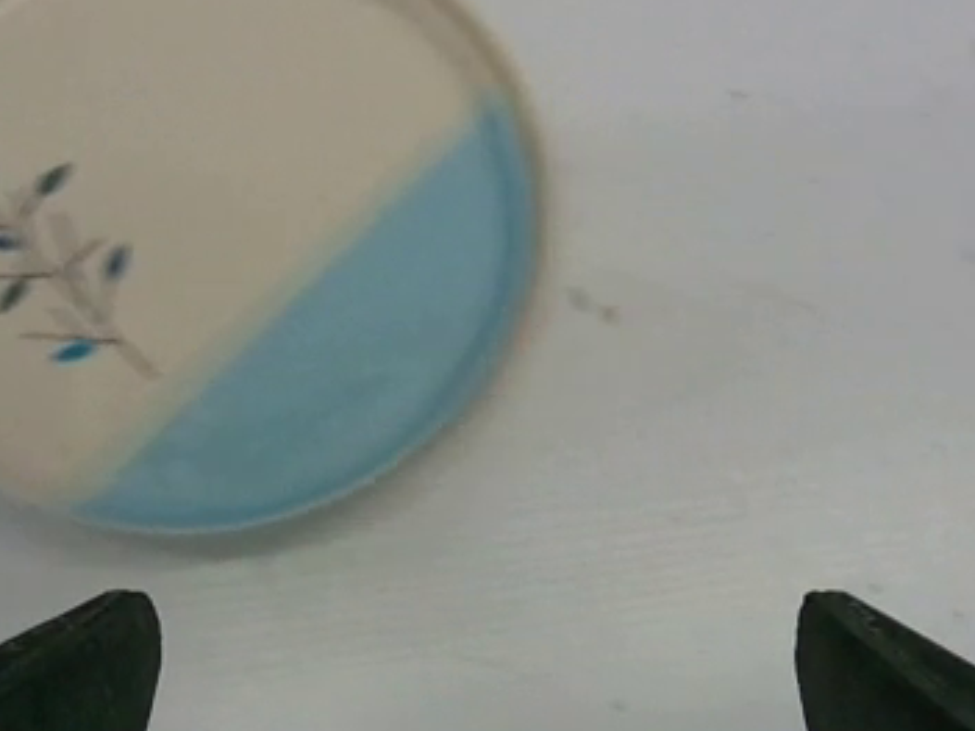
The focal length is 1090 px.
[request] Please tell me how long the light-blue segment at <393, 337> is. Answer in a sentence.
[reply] It comes to about 15.9 centimeters.
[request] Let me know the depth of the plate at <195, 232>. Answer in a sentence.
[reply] The camera is 36.6 centimeters from the plate at <195, 232>.
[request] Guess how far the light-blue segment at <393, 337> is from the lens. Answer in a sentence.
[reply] It's roughly 35.9 centimeters from the lens.
